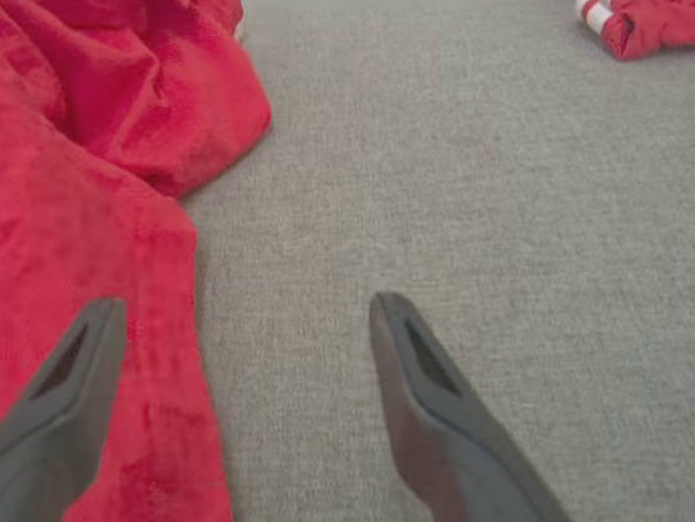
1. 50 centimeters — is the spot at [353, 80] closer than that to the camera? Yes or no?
Yes.
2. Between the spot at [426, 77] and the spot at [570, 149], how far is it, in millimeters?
72 millimeters.
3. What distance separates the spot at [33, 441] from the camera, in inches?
2.9 inches.
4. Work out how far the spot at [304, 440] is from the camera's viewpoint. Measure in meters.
0.152 meters.
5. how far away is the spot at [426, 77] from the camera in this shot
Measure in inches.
10.5 inches.
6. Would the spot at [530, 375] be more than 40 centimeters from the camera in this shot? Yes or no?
No.
